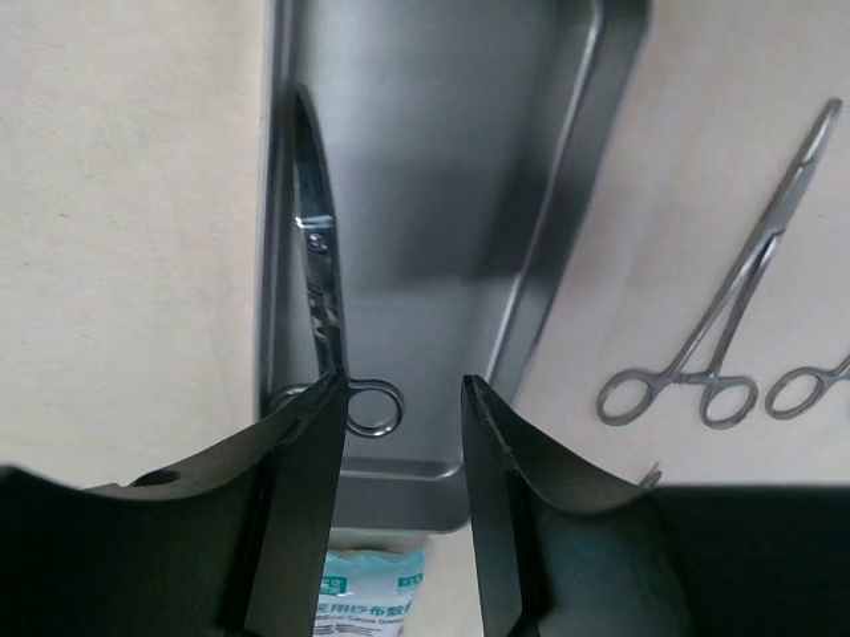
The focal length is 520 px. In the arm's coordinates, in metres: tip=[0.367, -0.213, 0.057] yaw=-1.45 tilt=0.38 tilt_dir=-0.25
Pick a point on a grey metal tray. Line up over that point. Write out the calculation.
Grey metal tray: pixel (465, 113)
Going straight down, the gripper lands at: (389, 307)
Error right in the image: about 0.023 m
Error up in the image: about 0.067 m
Image right, in the arm's axes = (cos(yaw), sin(yaw)) = (cos(-1.45), sin(-1.45)) = (0.121, -0.993)
Image up, in the arm's axes = (-sin(yaw), cos(yaw)) = (0.993, 0.121)
Move = error right * image right + error up * image up = 0.023 * (0.121, -0.993) + 0.067 * (0.993, 0.121) = (0.069, -0.015) m
Target = tip + move = (0.367, -0.213) + (0.069, -0.015) = (0.436, -0.228) m
Length of the move = sqrt(0.069^2 + (-0.015)^2) = 0.071 m
Lined up already (within 0.02 m)? 0.071 >= 0.02, so no
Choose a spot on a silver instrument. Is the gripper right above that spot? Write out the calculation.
Silver instrument: pixel (745, 275)
Going straight down, the gripper lands at: (389, 307)
Error right in the image: about 0.135 m
Error up in the image: about 0.009 m
Image right, in the arm's axes = (cos(yaw), sin(yaw)) = (cos(-1.45), sin(-1.45)) = (0.121, -0.993)
Image up, in the arm's axes = (-sin(yaw), cos(yaw)) = (0.993, 0.121)
Move = error right * image right + error up * image up = 0.135 * (0.121, -0.993) + 0.009 * (0.993, 0.121) = (0.025, -0.133) m
Target = tip + move = (0.367, -0.213) + (0.025, -0.133) = (0.392, -0.346) m
Length of the move = sqrt(0.025^2 + (-0.133)^2) = 0.135 m
Lined up (within 0.02 m)? 0.135 >= 0.02, so no
